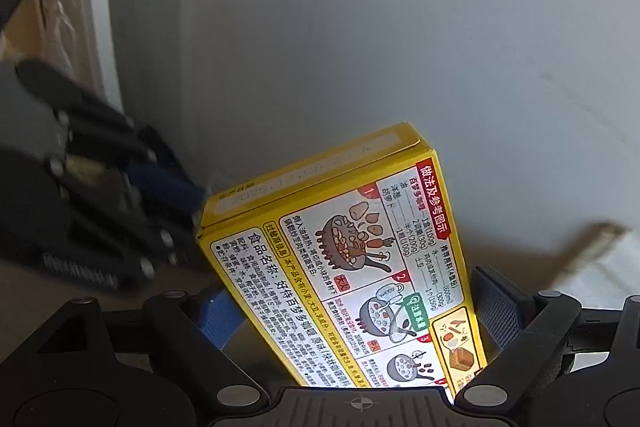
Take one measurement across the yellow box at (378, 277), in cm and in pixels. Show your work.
True span ≈ 6.1 cm
Opposite edges: (255, 325), (459, 246)
Apparent span = √((459 - 255)² + (325 - 246)²) = 219 px
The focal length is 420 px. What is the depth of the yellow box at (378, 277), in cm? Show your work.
Depth = focal length × true span / apparent span = 420 × 6.1 / 219 = 11.7 cm
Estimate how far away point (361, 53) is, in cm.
34.5
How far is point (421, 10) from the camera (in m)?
0.28
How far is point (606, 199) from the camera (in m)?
0.25
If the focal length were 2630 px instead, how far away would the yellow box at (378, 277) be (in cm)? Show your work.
Depth = focal length × true span / apparent span = 2630 × 6.1 / 219 = 73.3 cm
